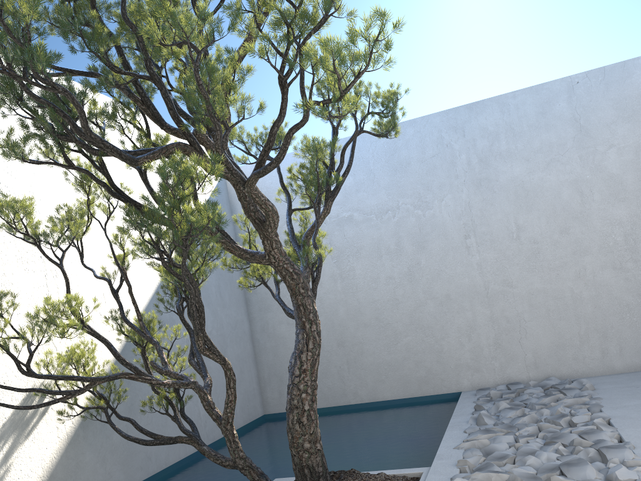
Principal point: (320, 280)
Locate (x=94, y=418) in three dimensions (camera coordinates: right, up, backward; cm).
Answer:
(-152, -93, -371)

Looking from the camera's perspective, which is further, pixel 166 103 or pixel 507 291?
pixel 507 291

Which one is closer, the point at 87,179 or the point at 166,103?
the point at 166,103

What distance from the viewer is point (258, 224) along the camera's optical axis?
279 cm

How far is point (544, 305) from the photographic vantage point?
517cm

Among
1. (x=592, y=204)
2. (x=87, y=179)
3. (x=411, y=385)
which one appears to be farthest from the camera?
(x=411, y=385)

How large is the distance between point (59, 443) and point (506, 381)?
12.7ft

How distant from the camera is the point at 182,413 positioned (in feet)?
11.2

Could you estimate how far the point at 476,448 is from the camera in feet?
11.0

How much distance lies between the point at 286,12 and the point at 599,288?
166 inches

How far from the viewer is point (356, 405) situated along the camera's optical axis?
5746 millimetres

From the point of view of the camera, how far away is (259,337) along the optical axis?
6.10m

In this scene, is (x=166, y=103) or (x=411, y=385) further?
(x=411, y=385)

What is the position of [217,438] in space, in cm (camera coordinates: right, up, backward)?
(-95, -145, -510)

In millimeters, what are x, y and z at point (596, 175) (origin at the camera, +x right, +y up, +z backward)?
(2513, 960, -5033)

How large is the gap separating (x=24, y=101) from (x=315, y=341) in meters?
1.74

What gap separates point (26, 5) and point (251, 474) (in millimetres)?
2266

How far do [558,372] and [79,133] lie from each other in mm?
4543

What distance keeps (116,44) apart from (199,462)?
3332mm

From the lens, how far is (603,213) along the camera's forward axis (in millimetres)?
5016

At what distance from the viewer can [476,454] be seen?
129 inches

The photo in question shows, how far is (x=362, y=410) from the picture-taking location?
5.59 meters

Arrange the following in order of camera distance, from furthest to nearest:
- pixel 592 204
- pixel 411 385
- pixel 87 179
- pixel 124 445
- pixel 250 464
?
pixel 411 385 > pixel 592 204 > pixel 124 445 > pixel 87 179 > pixel 250 464
